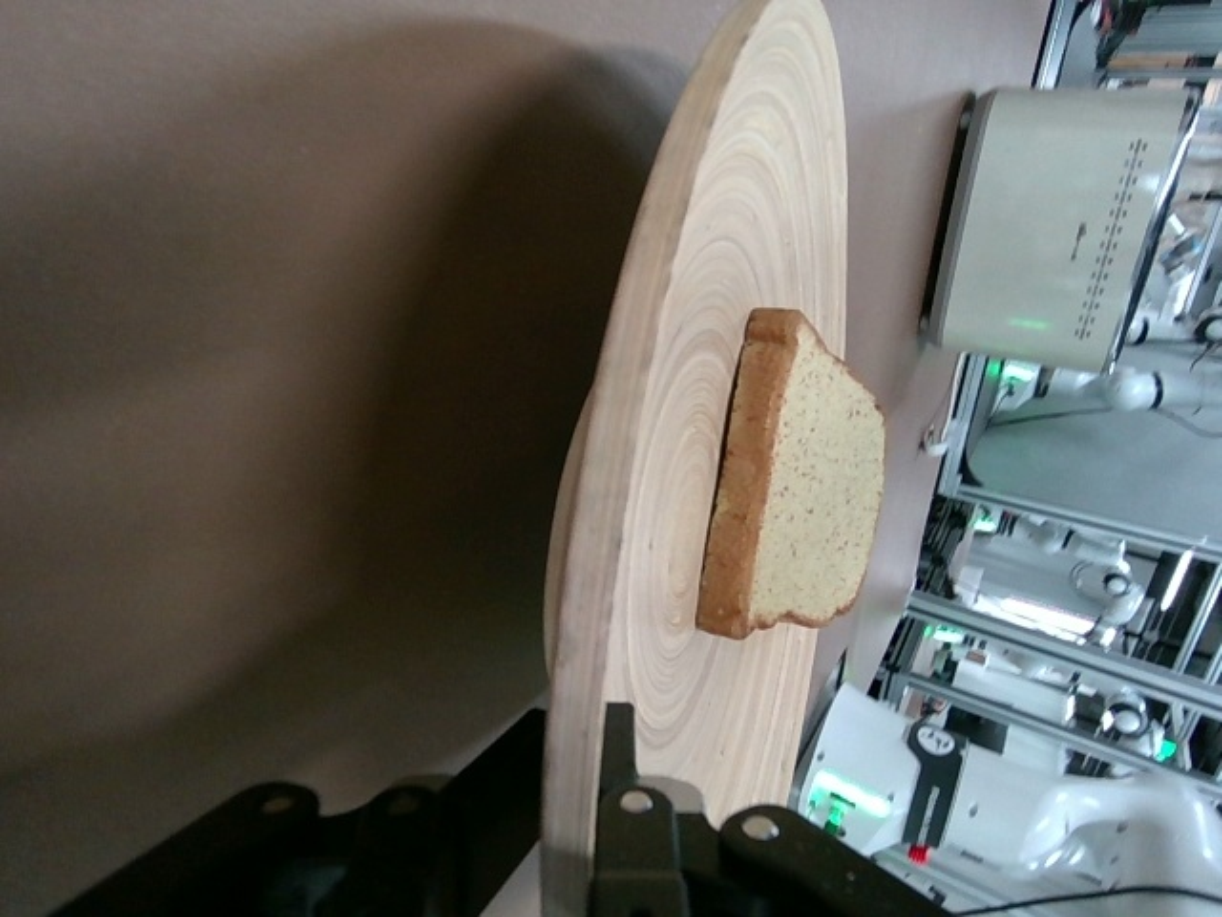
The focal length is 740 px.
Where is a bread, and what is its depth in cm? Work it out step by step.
Location: (799, 486)
Edge pixels: (775, 623), (824, 349)
Span in pixels = sqrt((824 - 775)**2 + (623 - 349)**2) = 278 px
Real span ~ 9.2 cm
Depth = focal length * real span / span in pixels = 740 * 9.2 / 278 = 24.5 cm
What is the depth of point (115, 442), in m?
0.117
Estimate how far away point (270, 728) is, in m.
0.156
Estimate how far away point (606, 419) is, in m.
0.113
